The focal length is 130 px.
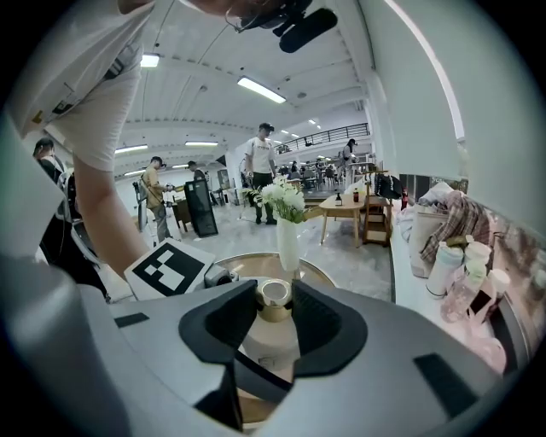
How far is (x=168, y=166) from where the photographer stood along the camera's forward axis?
4521 mm

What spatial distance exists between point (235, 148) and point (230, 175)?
42.81 inches

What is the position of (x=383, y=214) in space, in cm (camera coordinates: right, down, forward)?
(166.7, -4.8, 163.2)

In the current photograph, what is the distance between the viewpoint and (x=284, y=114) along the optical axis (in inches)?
137.51

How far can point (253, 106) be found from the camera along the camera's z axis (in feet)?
9.411

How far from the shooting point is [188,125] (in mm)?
2820

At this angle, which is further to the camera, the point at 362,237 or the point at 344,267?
the point at 362,237

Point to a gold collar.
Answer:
(275,294)

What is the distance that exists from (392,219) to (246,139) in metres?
5.216

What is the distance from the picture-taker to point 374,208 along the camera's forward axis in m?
2.004

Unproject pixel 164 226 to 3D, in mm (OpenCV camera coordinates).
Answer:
(-1922, 153, 1837)

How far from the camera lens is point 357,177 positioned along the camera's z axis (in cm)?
307.9

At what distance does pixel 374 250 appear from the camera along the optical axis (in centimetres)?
118.0

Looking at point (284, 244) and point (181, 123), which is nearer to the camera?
point (284, 244)

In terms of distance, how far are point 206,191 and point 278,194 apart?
226.6cm

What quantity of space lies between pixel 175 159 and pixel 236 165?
113.43 inches

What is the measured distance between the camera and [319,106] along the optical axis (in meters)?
2.843

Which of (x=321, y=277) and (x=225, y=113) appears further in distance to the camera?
(x=225, y=113)
